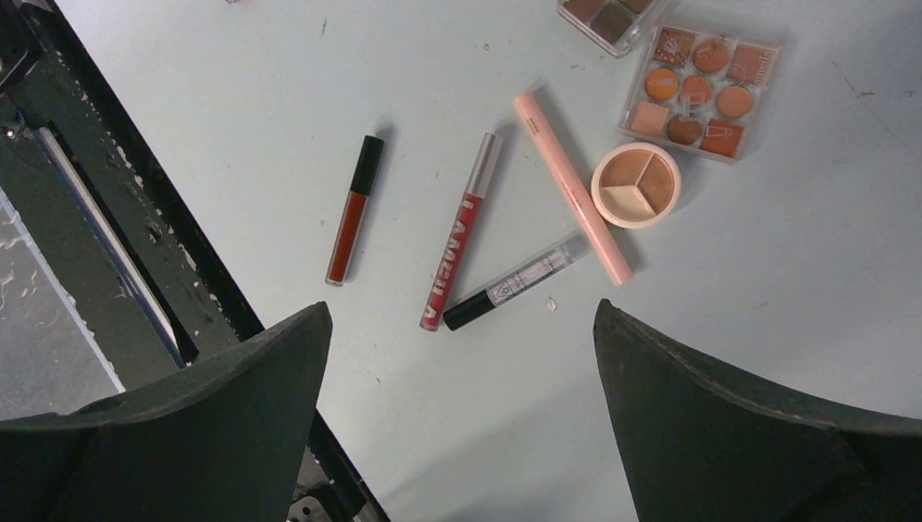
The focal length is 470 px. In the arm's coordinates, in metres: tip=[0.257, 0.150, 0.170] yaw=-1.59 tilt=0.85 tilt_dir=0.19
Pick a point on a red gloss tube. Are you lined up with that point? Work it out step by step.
Red gloss tube: pixel (485, 165)
Where the gripper would land, going straight down: (515, 273)
Offset right in the image ≈ -0.019 m
Offset up in the image ≈ 0.067 m
Image right, in the arm's axes = (cos(yaw), sin(yaw)) = (cos(-1.59), sin(-1.59)) = (-0.019, -1.000)
Image up, in the arm's axes = (-sin(yaw), cos(yaw)) = (1.000, -0.019)
Move = offset right * image right + offset up * image up = -0.019 * (-0.019, -1.000) + 0.067 * (1.000, -0.019) = (0.067, 0.018) m
New position = tip + move = (0.257, 0.150) + (0.067, 0.018) = (0.324, 0.168) m
Length of the move = sqrt(0.067^2 + 0.018^2) = 0.069 m
Lined up (within 0.02 m)? 0.069 >= 0.02, so no
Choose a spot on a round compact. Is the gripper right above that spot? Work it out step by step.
Round compact: pixel (635, 178)
Where the gripper would land, going straight down: (515, 273)
Offset right in the image ≈ 0.070 m
Offset up in the image ≈ 0.056 m
Image right, in the arm's axes = (cos(yaw), sin(yaw)) = (cos(-1.59), sin(-1.59)) = (-0.019, -1.000)
Image up, in the arm's axes = (-sin(yaw), cos(yaw)) = (1.000, -0.019)
Move = offset right * image right + offset up * image up = 0.070 * (-0.019, -1.000) + 0.056 * (1.000, -0.019) = (0.055, -0.071) m
New position = tip + move = (0.257, 0.150) + (0.055, -0.071) = (0.312, 0.079) m
Length of the move = sqrt(0.055^2 + (-0.071)^2) = 0.090 m
Lined up (within 0.02 m)? 0.090 >= 0.02, so no
